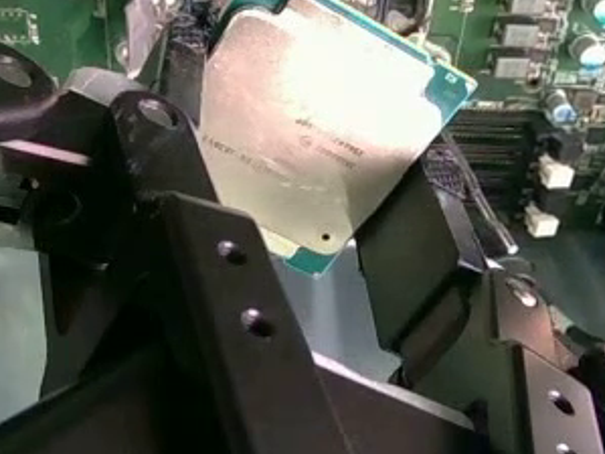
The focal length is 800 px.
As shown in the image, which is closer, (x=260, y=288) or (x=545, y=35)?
(x=260, y=288)

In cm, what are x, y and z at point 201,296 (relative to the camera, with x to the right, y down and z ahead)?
(-1.0, 0.7, 8.0)

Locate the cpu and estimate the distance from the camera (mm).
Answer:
(338, 94), 139 mm

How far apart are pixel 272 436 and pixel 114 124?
5.7cm

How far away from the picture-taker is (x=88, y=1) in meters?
0.229

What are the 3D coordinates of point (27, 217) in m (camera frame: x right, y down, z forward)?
(-0.038, -0.001, 0.109)

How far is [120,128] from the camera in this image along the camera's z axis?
0.356 feet

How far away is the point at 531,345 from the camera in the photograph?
10.9 cm

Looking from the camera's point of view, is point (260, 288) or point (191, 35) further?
point (191, 35)

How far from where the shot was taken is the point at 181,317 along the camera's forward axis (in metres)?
0.080

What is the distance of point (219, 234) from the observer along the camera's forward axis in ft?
0.294

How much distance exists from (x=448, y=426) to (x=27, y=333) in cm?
17.1

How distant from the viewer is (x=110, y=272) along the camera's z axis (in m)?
0.100

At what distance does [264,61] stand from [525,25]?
127 mm

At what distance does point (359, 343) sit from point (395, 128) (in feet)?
0.373

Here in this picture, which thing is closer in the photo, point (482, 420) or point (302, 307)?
point (482, 420)

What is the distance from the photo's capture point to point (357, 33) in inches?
5.26

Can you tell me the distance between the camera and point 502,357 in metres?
0.105
